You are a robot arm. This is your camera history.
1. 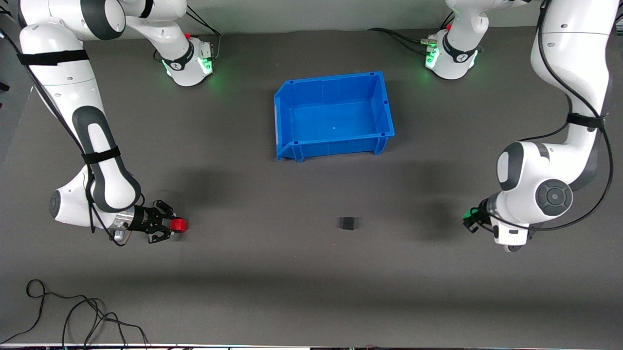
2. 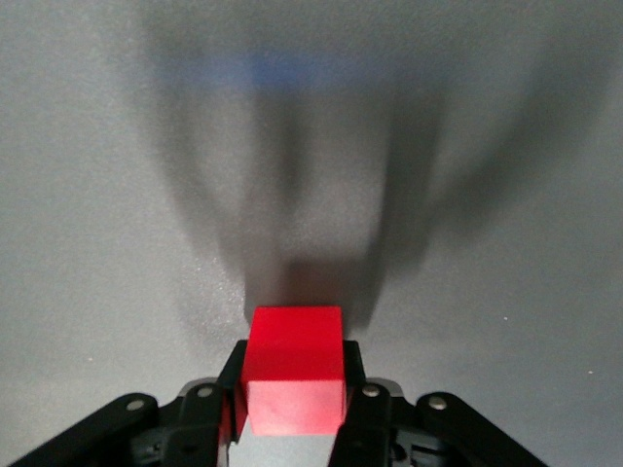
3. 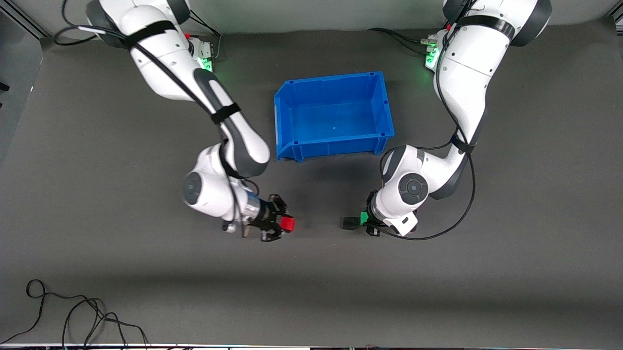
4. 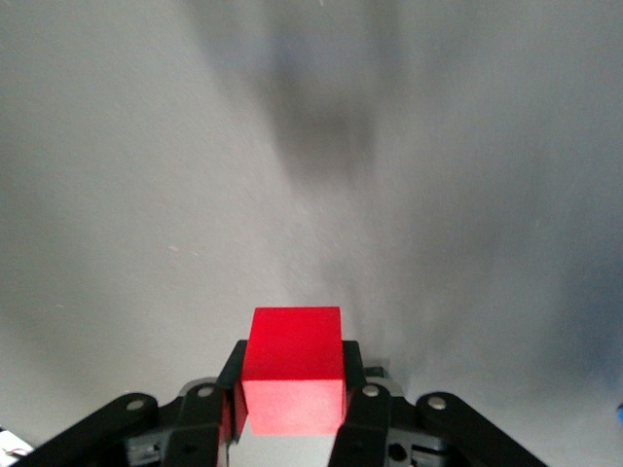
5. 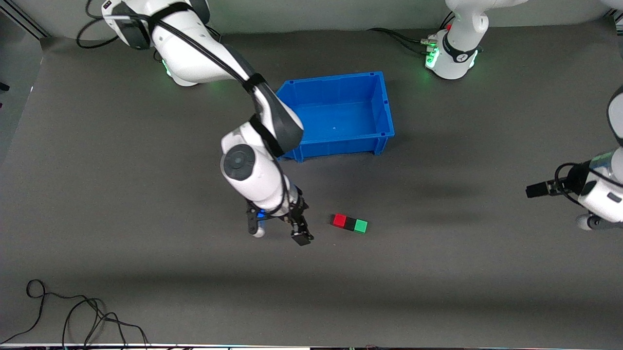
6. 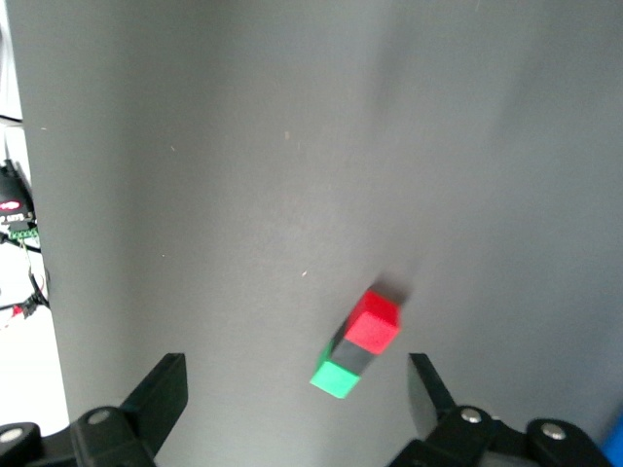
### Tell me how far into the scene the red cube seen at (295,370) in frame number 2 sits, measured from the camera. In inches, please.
That's 5.1 inches.

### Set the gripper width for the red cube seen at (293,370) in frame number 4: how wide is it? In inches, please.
1.4 inches

